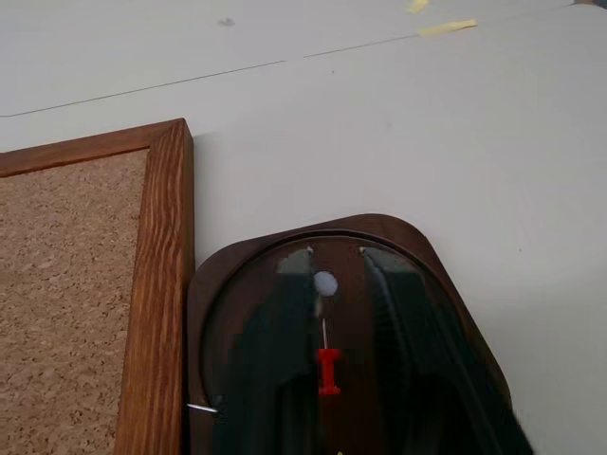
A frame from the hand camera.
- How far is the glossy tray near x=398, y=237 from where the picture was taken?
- approximately 0.128 metres
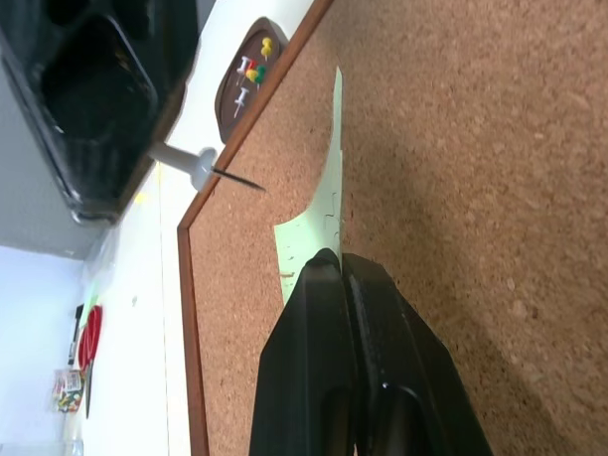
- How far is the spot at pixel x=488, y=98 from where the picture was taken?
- approximately 0.124 metres
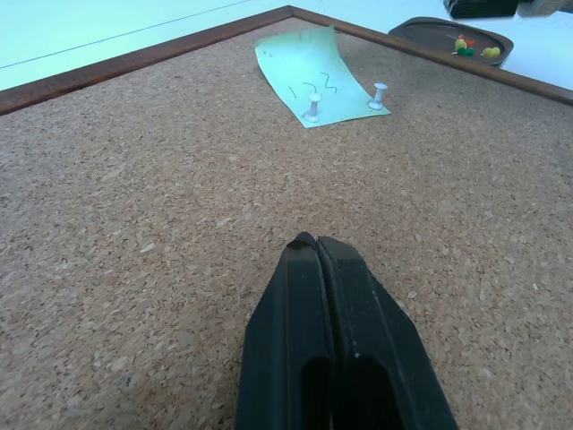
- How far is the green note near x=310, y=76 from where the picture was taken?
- approximately 0.206 metres
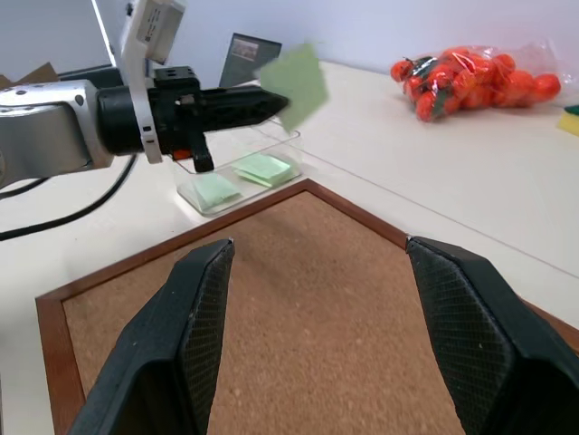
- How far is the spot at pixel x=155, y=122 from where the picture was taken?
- approximately 0.247 metres
